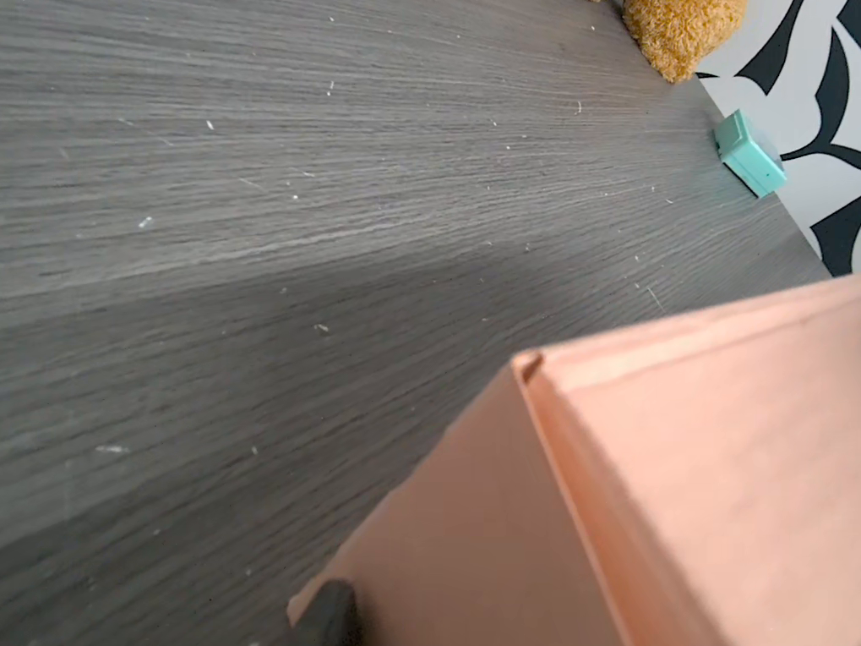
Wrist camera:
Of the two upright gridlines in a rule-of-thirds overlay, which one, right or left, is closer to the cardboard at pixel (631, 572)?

right

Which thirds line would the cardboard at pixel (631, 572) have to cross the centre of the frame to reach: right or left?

left

